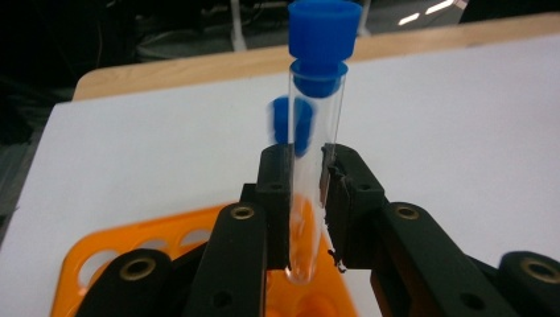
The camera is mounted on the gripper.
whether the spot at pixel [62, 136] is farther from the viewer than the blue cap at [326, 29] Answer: Yep.
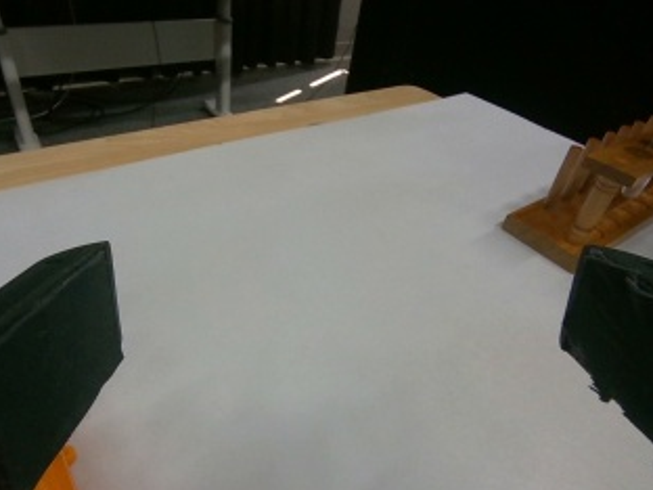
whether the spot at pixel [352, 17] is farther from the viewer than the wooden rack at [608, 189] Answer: Yep.
